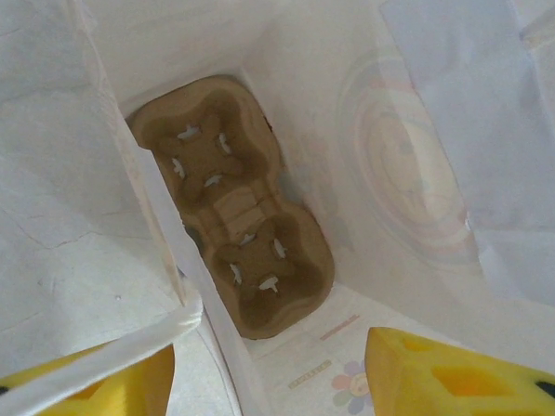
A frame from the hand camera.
[request] Tell me how far into the scene the brown cup carrier at 230,227 sits, measured from the camera.
[reply] I'd say 323 millimetres.
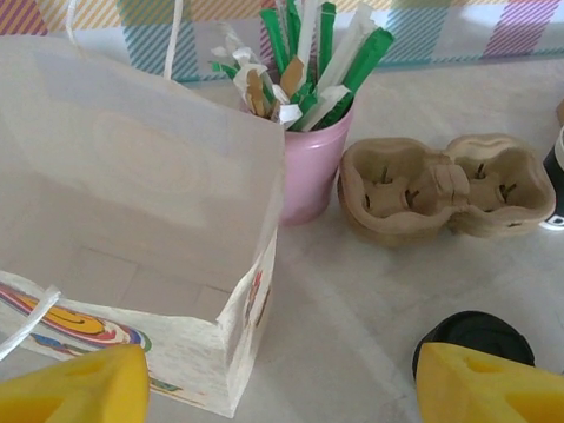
[request] Tell me how far into the scene the paper bag at 120,182 sits, measured from the camera.
[reply] I'd say 367 millimetres.
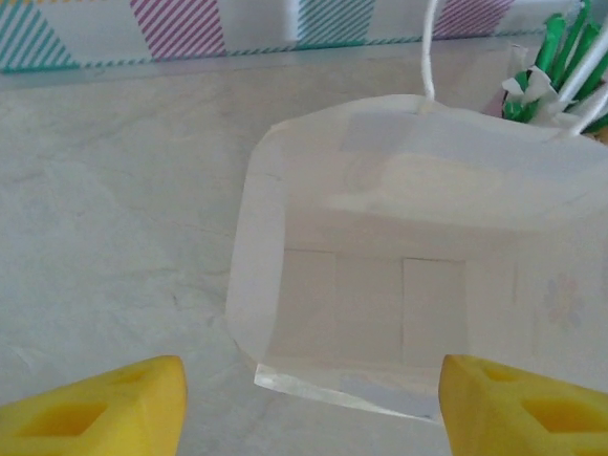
[request] Tell me how far into the scene the open bag at 398,273 sits, measured from the camera.
[reply] I'd say 435 millimetres.
